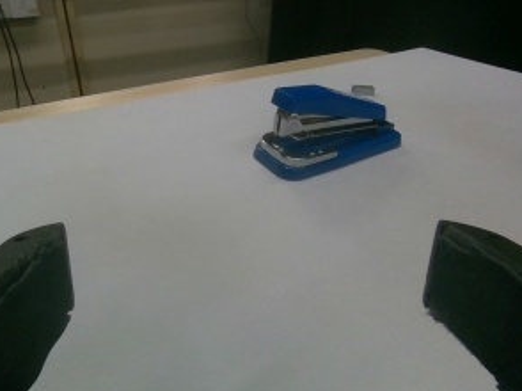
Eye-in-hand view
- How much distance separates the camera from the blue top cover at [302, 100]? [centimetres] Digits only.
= 28.4
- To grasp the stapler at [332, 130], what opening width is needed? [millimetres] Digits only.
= 69
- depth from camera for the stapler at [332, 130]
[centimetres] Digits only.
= 31.7
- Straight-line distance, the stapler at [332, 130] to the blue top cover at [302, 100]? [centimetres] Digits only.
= 4.9
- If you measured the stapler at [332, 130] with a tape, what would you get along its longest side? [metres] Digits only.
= 0.110
